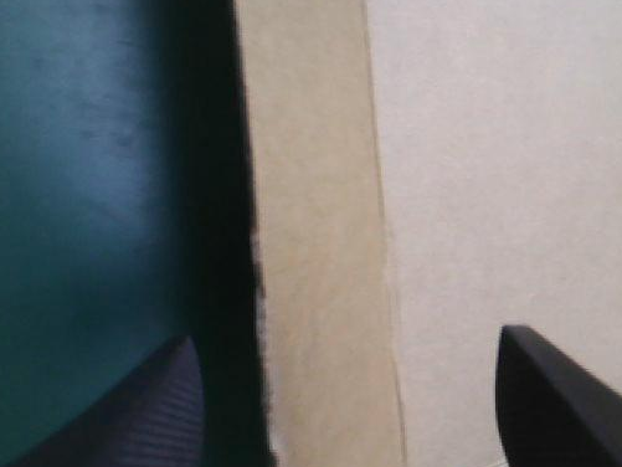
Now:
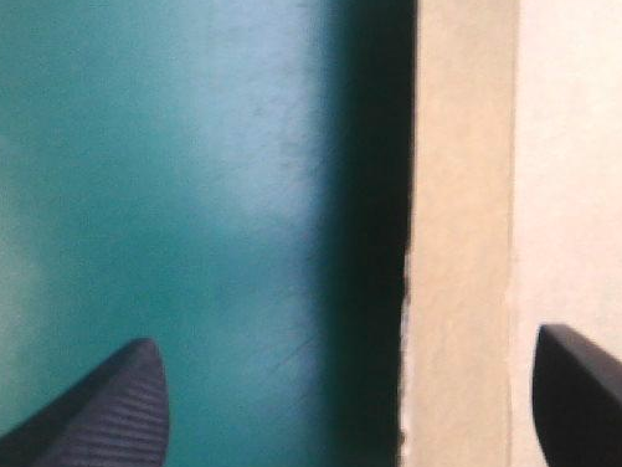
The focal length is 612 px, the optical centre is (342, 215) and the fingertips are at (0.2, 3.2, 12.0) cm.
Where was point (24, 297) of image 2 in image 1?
out of view
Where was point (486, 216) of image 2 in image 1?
[350, 186]
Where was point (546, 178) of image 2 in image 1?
[416, 140]
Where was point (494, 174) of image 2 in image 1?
[355, 135]
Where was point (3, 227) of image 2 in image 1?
out of view
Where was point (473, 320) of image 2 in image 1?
[349, 306]
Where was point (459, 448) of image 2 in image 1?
[347, 456]
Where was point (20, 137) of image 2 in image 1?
out of view
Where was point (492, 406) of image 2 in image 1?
[380, 400]
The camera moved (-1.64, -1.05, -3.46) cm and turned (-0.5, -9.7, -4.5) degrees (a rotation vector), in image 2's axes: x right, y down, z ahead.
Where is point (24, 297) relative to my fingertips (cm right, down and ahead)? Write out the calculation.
Same point in image 1: out of view, so can't triangulate
Depth ≈ 22.0 cm
Right of the camera = (x - centre x) × depth / focal length = (24 - 342) × 22.0 / 612 = -11.4 cm
Down from the camera = (y - centre y) × depth / focal length = (297 - 215) × 22.0 / 612 = 2.9 cm
Offset = (right, down, depth) - fingertips = (-11.4, 2.9, 22.0) - (0.2, 3.2, 12.0) = (-11.6, -0.3, 10.0) cm
Would the fingertips close on that exact spot? no
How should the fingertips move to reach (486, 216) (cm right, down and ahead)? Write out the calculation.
Same point in image 1: (350, 186)
Lens distortion: small
With the camera's turn undone = (350, 186) rotated by (0.5, 9.7, 4.5) degrees = (457, 185)
Disparity in y = 185 - 216 = -31 px
Pixels from centre = 185 - 215 = -30 px
Depth = (focal length × move down - pixels from centre × move ahead) / disparity = (612 × (-1.05) - (-30) × (-3.46)) / (-31) = (-642.6 - 103.8) / (-31) = -746.4 / (-31) = 24.1 cm
Right of the camera = (x - centre x) × depth / focal length = (486 - 342) × 24.1 / 612 = 5.7 cm
Down from the camera = (y - centre y) × depth / focal length = (216 - 215) × 24.1 / 612 = 0.0 cm
Offset = (right, down, depth) - fingertips = (5.7, 0.0, 24.1) - (0.2, 3.2, 12.0) = (5.5, -3.2, 12.1) cm
Would the fingertips close on that exact spot? no
